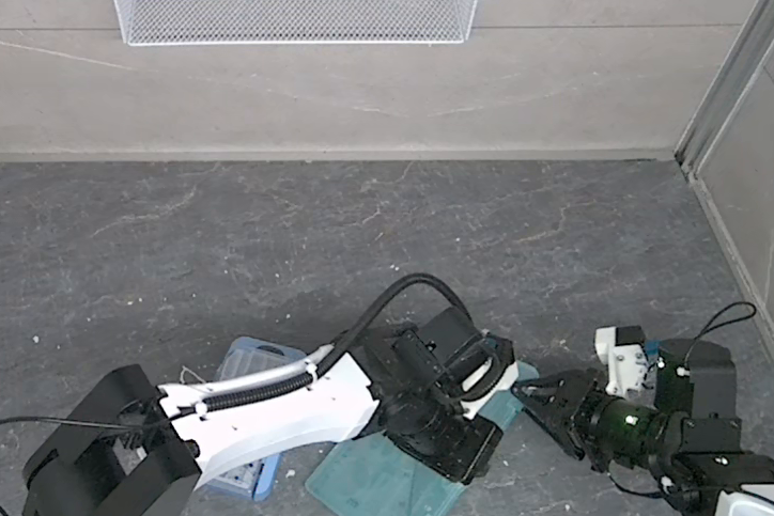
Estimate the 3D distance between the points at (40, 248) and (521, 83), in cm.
74.9
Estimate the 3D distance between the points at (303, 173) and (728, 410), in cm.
69.3
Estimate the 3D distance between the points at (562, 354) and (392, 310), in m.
0.44
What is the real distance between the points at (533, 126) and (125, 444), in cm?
90.6
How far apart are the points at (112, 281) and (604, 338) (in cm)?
63.7
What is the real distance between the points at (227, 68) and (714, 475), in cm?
80.3
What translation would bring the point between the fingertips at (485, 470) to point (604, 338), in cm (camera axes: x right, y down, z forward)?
12.9, -13.9, 0.7
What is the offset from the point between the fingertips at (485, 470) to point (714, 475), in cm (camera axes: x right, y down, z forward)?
12.7, -6.1, -20.6
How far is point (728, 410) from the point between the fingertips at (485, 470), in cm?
25.0
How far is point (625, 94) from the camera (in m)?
1.18
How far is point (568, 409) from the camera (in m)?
0.75
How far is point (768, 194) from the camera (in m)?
1.11
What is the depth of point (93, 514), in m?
0.50
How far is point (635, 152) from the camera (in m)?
1.26
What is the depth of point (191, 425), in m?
0.51
